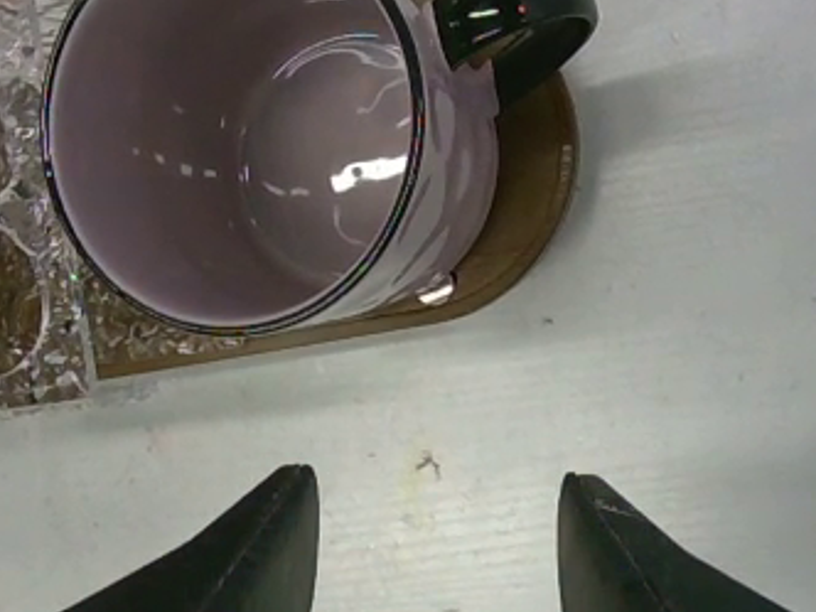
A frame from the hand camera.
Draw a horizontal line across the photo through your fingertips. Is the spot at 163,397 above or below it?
above
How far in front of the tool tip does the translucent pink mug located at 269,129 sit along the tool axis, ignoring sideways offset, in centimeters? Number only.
14.8
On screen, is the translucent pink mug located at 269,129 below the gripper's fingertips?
no
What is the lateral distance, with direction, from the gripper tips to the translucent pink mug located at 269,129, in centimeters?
4.9 left
